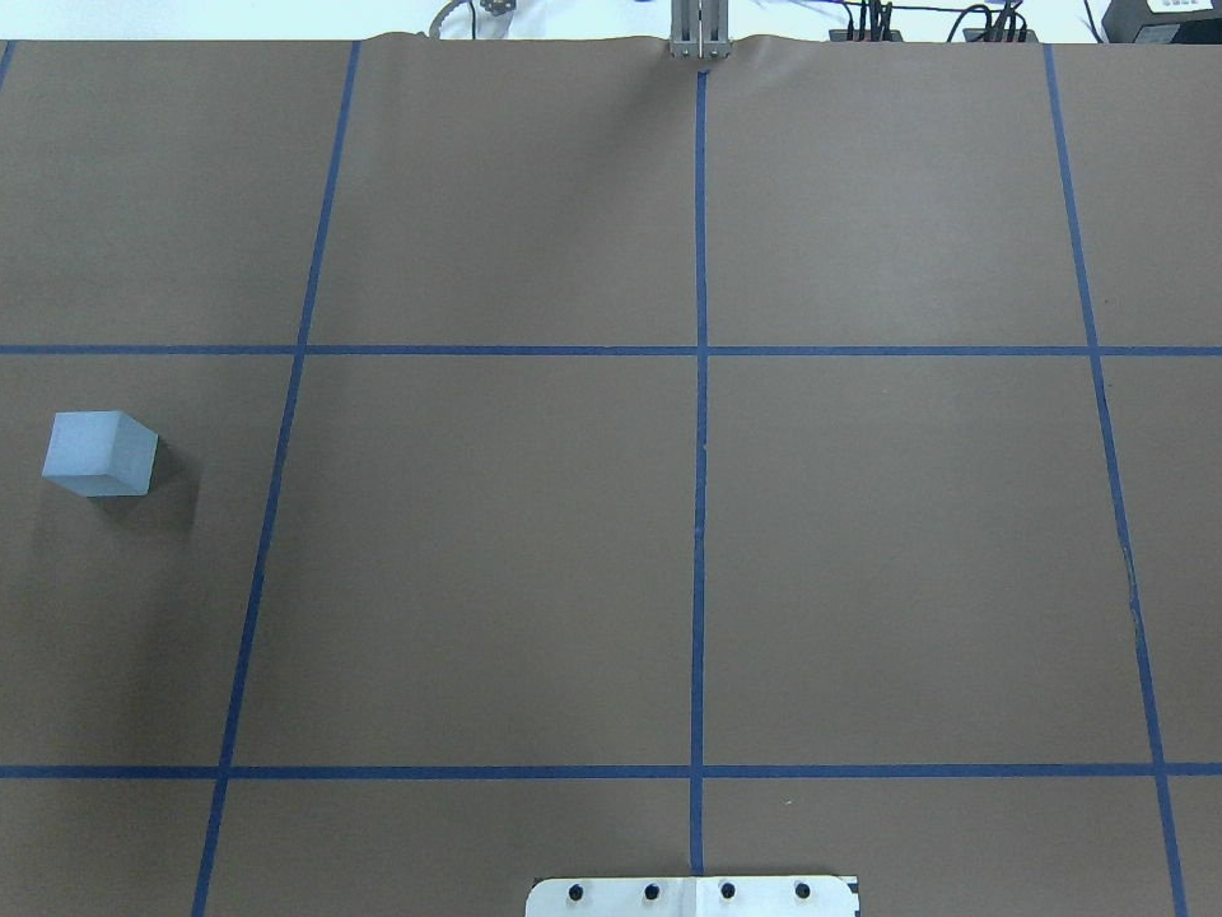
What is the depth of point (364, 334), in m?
0.901
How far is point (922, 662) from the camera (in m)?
0.794
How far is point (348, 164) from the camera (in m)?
0.973
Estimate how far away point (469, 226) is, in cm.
94.6
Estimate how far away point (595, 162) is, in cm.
98.3
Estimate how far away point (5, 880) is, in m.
0.714
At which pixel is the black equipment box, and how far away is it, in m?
(1125, 22), 1.142 m
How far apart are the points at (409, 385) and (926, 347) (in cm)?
52.1
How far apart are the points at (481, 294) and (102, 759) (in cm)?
53.4
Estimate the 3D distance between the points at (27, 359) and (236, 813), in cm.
50.9
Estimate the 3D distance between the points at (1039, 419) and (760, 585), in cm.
32.5
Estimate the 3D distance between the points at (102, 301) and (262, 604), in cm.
37.8
